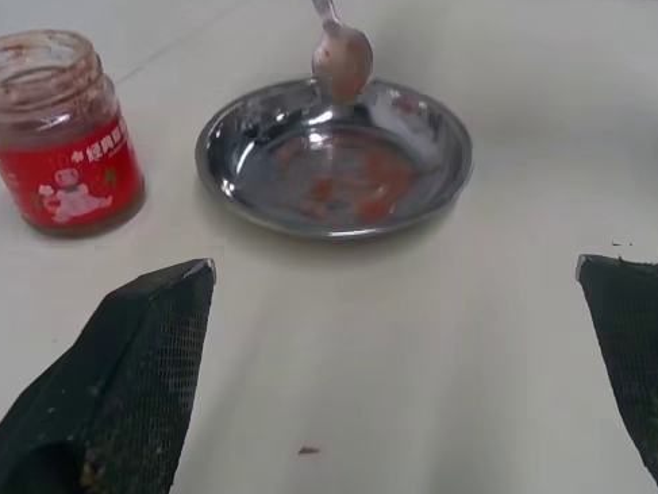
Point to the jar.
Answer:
<54, 130>
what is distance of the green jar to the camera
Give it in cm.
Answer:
green jar not visible
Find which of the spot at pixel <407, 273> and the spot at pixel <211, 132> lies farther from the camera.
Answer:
the spot at pixel <211, 132>
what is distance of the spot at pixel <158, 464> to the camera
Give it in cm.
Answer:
7.5 cm
